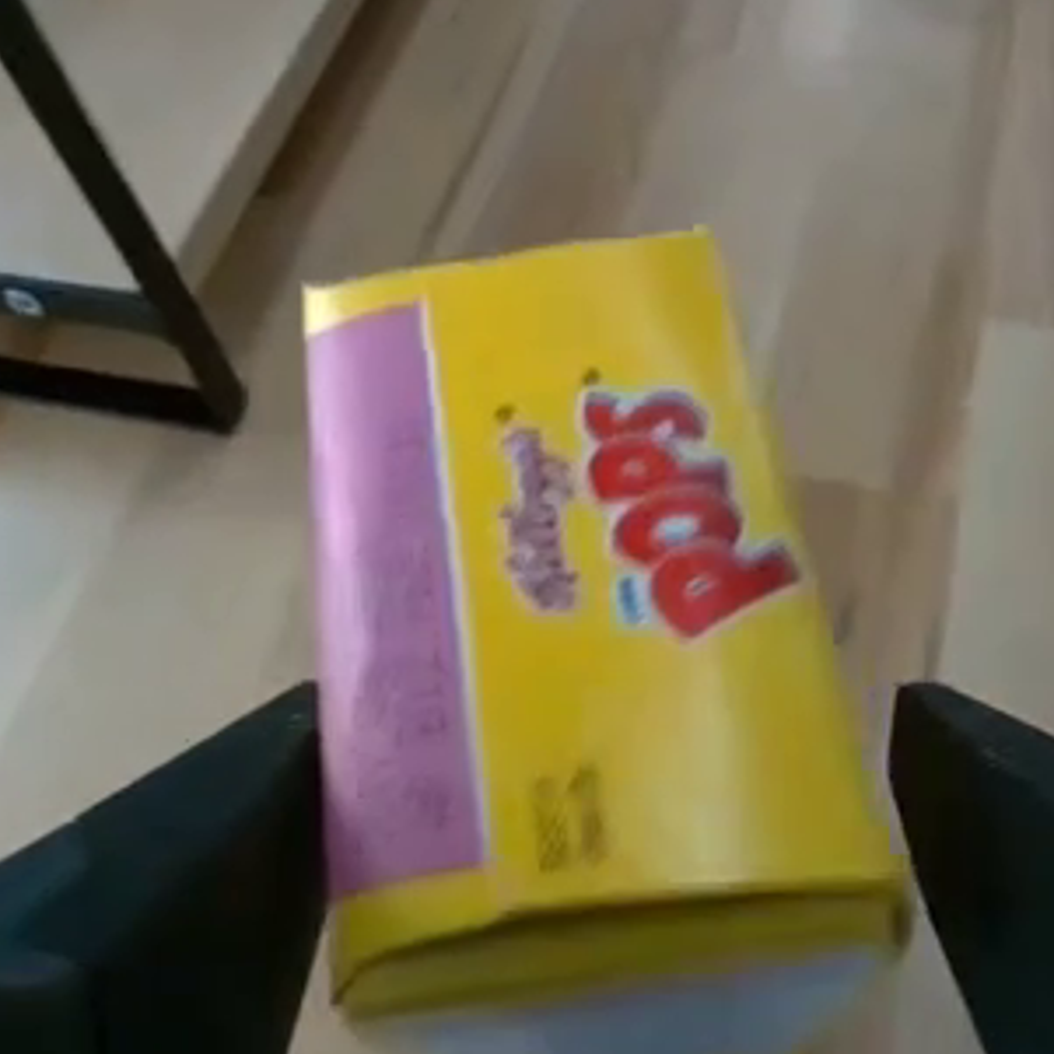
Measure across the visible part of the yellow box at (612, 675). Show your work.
True span ≈ 3.8 cm
Endpoints: (324, 718), (826, 644)
Apparent span = sqrt((826 - 324)^2 + (718 - 644)^2) = 507 px
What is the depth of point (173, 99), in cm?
26.0
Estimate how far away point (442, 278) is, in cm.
10.5
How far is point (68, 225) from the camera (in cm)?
24.1
